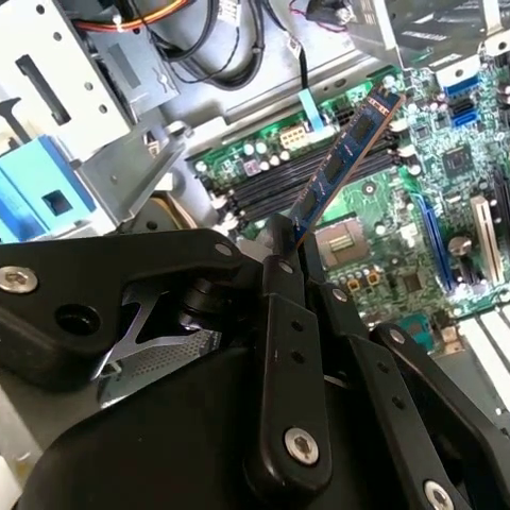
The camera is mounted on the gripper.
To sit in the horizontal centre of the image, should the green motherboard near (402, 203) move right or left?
Left.

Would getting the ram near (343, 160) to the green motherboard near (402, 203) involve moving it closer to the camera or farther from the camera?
Farther.

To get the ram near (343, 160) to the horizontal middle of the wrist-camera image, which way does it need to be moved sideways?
Left.

